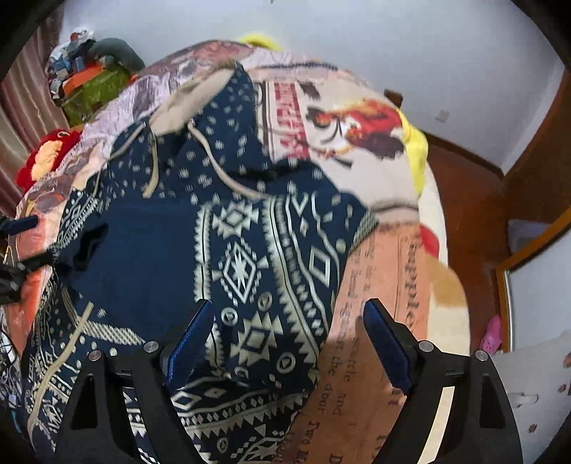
Point (336,170) appears at a camera distance of 23.7 centimetres.
Taking point (185,296) as the reference, point (317,53) is farther away by 75.5 centimetres.
Point (206,325) sits 9.6 centimetres from the camera.
The estimated depth of point (242,77) from the camera is 28.0 centimetres.
From the lens, point (215,271) is about 15.9 centimetres away.
